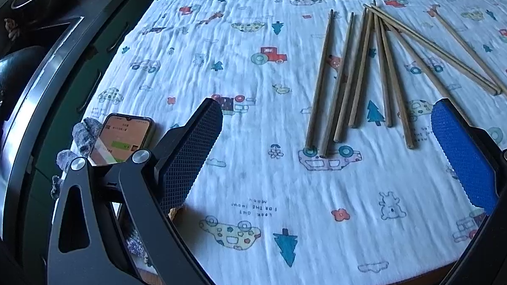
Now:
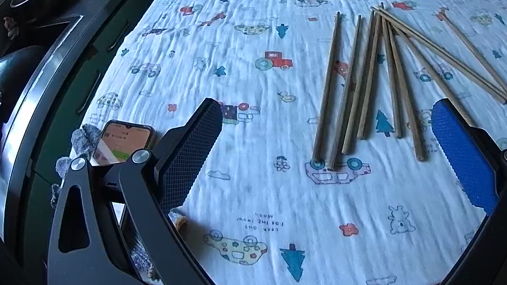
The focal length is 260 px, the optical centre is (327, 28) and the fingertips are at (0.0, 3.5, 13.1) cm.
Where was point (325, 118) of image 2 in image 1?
[318, 108]
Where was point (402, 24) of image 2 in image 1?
[394, 20]
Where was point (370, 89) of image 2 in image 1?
[361, 81]
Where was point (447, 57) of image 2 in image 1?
[438, 51]
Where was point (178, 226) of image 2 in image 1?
[174, 214]
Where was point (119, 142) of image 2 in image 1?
[119, 134]
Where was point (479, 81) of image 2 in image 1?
[469, 74]
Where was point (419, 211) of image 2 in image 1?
[410, 196]
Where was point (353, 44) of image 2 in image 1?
[346, 40]
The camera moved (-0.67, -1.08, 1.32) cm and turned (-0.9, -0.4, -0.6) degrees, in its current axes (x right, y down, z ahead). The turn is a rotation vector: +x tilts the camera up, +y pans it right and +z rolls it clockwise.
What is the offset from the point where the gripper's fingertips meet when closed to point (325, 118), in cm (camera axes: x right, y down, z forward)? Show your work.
Same point in image 1: (318, 108)
Lens distortion: small
Corrected for the turn = (318, 108) rotated by (0.9, 0.4, 0.6) degrees = (319, 103)
Parallax in y = 103 - 118 = -15 px
Pixels from centre = 103 - 28 = 75 px
Depth = (focal length · move down - pixels from centre · move ahead) / parallax = (260 · (-1.08) - 75 · 1.32) / (-15) = (-280.8 - 99) / (-15) = -379.8 / (-15) = 25.3 cm
Right of the camera ≈ -0.2 cm
Down from the camera ≈ 9.2 cm
From the fingertips = (right, down, depth) - fingertips = (-0.2, 9.2, 25.3) - (0.0, 3.5, 13.1) = (-0.2, 5.7, 12.2) cm
Between the fingers? no
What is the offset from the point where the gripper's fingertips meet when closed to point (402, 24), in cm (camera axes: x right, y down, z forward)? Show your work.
Same point in image 1: (394, 20)
Lens distortion: small
Corrected for the turn = (394, 20) rotated by (0.9, 0.4, 0.6) degrees = (396, 17)
Parallax in y = 17 - 24 = -7 px, too small to triangulate
Estimated depth ≈ 36.2 cm
Right of the camera ≈ 10.8 cm
Down from the camera ≈ -0.5 cm
From the fingertips = (right, down, depth) - fingertips = (10.8, -0.5, 36.2) - (0.0, 3.5, 13.1) = (10.8, -4.0, 23.1) cm
Between the fingers? no
